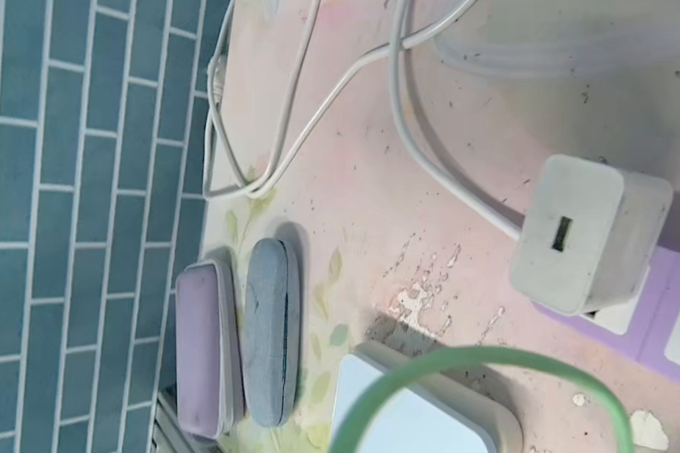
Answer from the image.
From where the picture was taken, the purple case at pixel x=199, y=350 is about 532 mm away.
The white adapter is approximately 57 mm in width.
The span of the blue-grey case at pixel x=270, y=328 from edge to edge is 52 mm.
